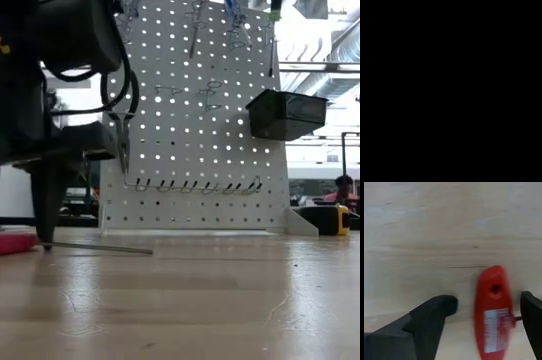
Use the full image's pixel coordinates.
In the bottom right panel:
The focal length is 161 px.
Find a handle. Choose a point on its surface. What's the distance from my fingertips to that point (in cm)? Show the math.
Where the fingertips would meet: pixel (484, 300), depth ≈ 11.0 cm
Handle: pixel (493, 311), depth ≈ 9.9 cm
Forward = object depth − fingertip depth = 9.9 − 11.0 = -1.1 cm
Right of the fingertips ≈ 0.5 cm
Down from the fingertips ≈ 0.5 cm
Distance = √(forward² + right² + down²) = √((-1.1)² + 0.5² + 0.5²) = 1.3 cm
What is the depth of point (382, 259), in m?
0.089
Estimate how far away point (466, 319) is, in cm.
11.4
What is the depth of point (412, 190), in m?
0.078
